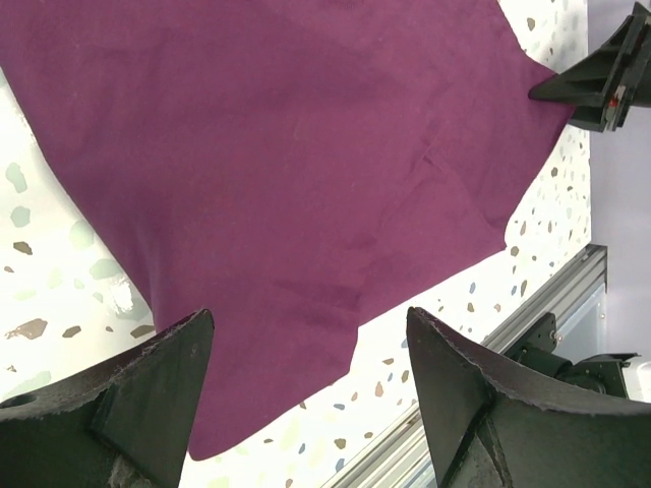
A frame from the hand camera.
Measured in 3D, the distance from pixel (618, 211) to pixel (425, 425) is 28.0 inches.
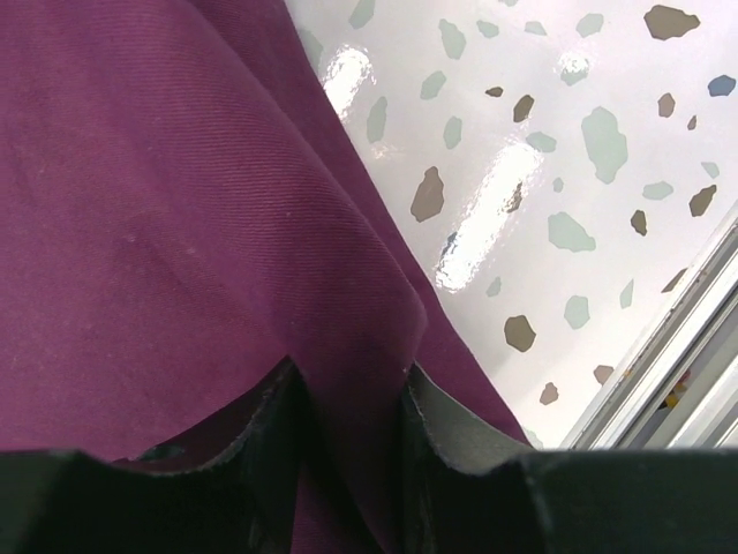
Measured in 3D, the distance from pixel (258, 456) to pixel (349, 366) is 1.7 inches.
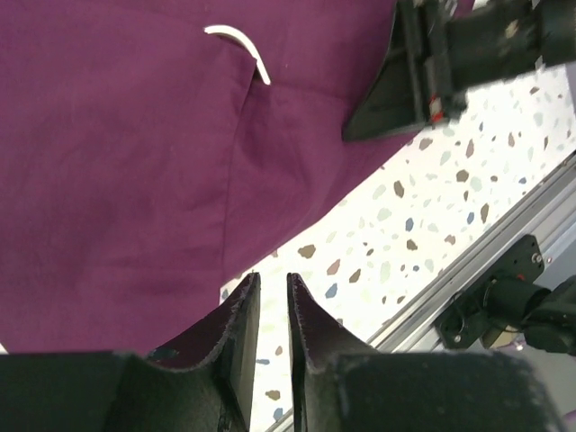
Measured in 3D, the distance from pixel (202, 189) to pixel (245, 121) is 2.6 inches.
